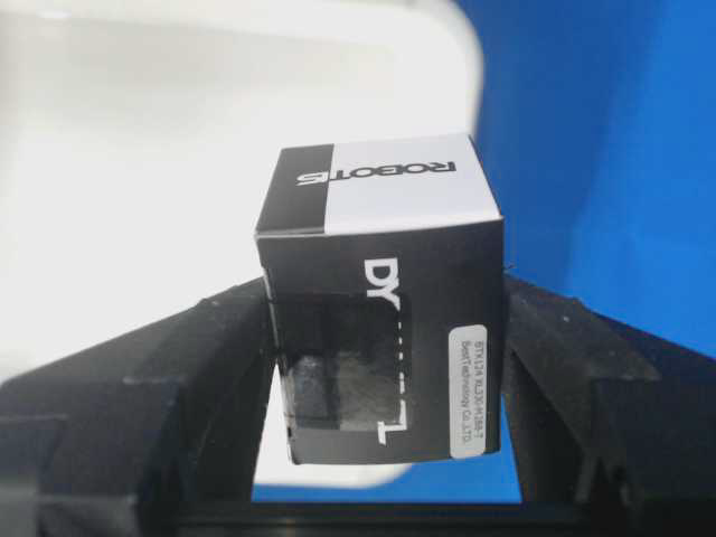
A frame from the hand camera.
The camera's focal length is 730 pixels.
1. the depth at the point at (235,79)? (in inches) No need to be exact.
12
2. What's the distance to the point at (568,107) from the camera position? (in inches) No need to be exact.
12
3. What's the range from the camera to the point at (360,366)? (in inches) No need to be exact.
6
